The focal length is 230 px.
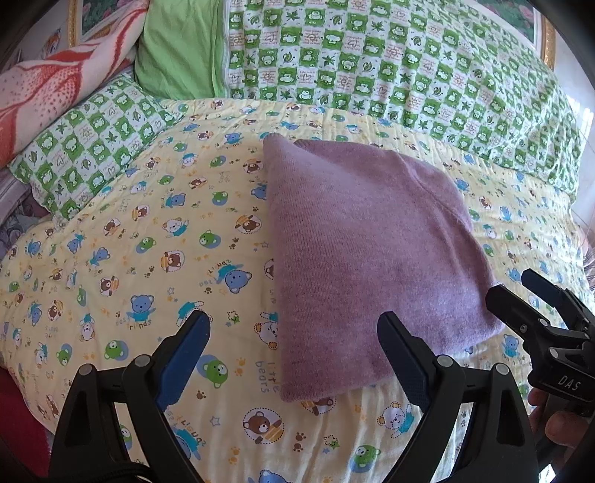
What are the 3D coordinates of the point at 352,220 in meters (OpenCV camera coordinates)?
(0.051, -0.026, 0.191)

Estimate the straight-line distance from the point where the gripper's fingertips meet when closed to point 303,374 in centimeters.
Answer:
4.6

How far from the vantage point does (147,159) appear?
1.123 ft

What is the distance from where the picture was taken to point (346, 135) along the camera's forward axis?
0.376m

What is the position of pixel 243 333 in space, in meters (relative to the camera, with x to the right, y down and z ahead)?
(-0.043, 0.074, 0.191)

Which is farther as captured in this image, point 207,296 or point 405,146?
point 405,146

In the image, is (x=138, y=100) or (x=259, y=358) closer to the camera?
(x=259, y=358)

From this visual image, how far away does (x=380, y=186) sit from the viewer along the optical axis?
241mm

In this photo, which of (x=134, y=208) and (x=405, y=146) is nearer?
(x=134, y=208)

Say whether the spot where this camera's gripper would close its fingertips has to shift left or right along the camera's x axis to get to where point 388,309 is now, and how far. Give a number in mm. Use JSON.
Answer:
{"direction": "right", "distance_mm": 74}

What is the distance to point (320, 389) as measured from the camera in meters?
0.127

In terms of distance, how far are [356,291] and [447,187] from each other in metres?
0.199

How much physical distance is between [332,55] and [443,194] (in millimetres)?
353

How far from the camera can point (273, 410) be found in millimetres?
148

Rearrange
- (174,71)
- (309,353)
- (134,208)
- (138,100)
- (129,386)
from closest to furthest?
(129,386) < (309,353) < (134,208) < (138,100) < (174,71)

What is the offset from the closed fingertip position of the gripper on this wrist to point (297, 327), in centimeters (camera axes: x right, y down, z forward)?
(0.4, 1.6, 1.5)

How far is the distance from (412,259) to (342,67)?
419 mm

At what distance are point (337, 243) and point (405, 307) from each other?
7.7cm

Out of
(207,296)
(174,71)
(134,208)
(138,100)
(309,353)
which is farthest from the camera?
(174,71)

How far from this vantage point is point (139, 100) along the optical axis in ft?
1.066

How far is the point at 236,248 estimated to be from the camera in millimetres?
252

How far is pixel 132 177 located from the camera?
0.320 metres

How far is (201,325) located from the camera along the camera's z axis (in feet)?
0.333

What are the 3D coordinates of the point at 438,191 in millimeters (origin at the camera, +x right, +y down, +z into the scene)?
(175, -71, 228)

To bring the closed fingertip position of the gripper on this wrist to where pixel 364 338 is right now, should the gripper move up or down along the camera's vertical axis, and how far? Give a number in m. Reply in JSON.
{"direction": "down", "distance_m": 0.031}

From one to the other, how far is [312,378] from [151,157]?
431 millimetres

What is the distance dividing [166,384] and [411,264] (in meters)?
0.182
